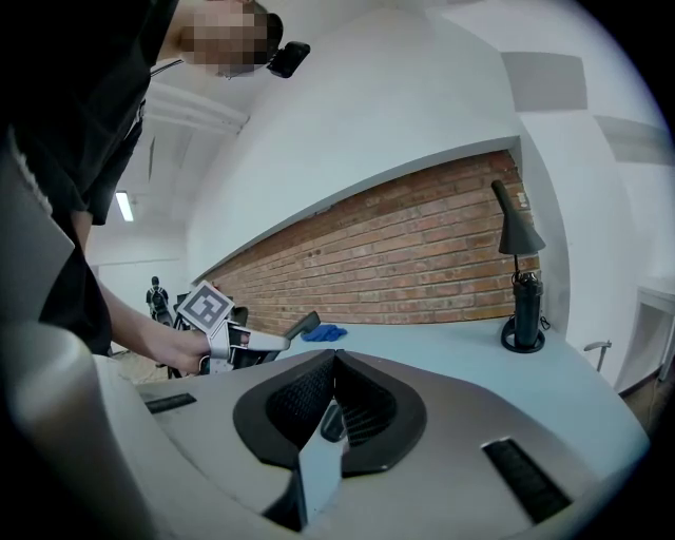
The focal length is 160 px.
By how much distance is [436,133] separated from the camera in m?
0.428

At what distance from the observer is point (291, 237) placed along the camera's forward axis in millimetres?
1071

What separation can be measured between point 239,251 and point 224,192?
0.733 meters

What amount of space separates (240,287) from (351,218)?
1.477 meters

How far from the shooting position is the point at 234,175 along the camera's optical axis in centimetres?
125.9

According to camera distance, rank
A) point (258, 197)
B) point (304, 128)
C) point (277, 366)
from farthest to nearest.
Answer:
point (258, 197) → point (304, 128) → point (277, 366)

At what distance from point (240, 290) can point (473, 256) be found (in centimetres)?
197.9

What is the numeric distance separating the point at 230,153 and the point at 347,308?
199.7cm

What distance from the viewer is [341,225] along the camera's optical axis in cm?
85.0

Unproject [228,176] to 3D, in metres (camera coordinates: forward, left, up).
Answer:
(1.357, 1.161, 0.970)

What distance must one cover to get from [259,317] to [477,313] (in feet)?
5.415

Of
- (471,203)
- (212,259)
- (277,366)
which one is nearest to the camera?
(277,366)

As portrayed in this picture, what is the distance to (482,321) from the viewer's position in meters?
0.501

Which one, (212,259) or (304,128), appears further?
(212,259)

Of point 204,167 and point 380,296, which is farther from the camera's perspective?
point 204,167

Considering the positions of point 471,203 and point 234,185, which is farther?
point 234,185

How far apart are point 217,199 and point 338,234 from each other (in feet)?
5.556

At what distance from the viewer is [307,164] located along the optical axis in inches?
30.10

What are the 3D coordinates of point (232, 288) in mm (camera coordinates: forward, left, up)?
(1763, 1308, -252)

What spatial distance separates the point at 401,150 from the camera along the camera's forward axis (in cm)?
51.1

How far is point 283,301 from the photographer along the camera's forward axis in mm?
1190

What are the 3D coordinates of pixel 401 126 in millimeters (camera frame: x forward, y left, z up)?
(489, -254, 571)

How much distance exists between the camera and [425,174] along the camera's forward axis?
593 mm
